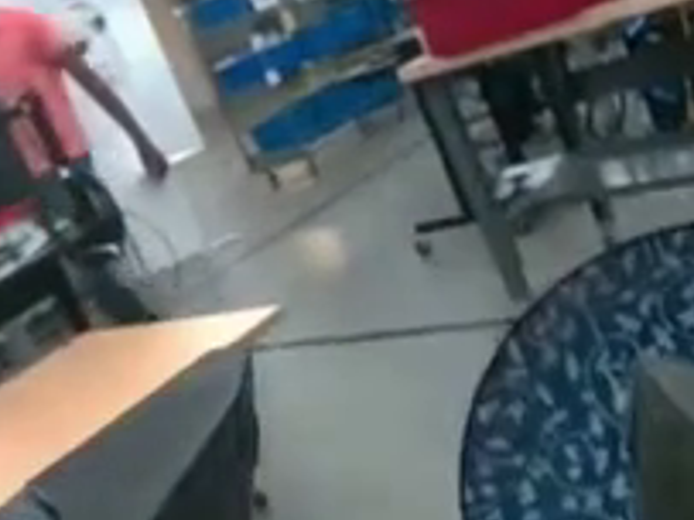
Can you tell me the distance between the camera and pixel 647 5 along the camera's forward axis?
2.674 metres

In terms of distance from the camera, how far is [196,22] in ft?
18.267

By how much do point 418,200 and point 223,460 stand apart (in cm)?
529.1

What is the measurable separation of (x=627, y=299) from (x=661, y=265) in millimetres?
17

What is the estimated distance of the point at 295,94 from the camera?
572.0 centimetres

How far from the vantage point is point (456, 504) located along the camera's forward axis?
2.812 m

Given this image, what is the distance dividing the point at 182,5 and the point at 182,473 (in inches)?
223.39

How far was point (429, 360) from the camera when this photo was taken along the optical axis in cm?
375.4

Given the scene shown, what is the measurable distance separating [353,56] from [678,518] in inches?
226.10

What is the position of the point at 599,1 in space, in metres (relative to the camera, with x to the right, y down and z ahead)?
(0.645, -0.660, 2.794)

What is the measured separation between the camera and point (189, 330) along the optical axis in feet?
7.573

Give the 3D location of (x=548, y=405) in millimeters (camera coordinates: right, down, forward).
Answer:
(75, 53, 415)

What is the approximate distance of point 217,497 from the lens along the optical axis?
0.278 feet

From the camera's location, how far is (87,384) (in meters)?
2.254

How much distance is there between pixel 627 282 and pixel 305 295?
4515 mm

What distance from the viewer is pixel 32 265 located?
2883mm

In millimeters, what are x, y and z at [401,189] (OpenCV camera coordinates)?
(277, -360, 5620)
